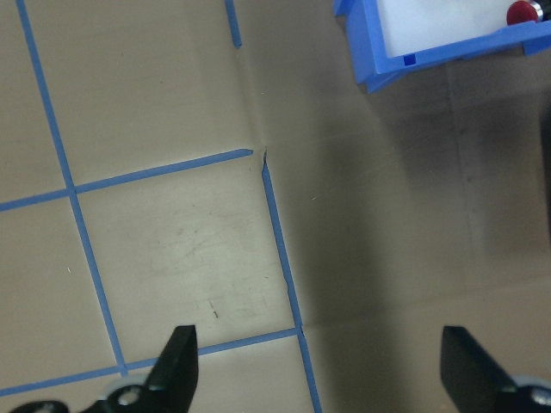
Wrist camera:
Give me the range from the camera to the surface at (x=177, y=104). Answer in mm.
about 478mm
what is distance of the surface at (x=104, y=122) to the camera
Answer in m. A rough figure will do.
about 0.48m
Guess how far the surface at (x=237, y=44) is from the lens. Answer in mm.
about 468mm
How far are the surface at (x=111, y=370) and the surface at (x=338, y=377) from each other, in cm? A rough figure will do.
about 30cm
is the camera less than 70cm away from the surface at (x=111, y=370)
yes
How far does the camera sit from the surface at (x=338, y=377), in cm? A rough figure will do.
about 52cm
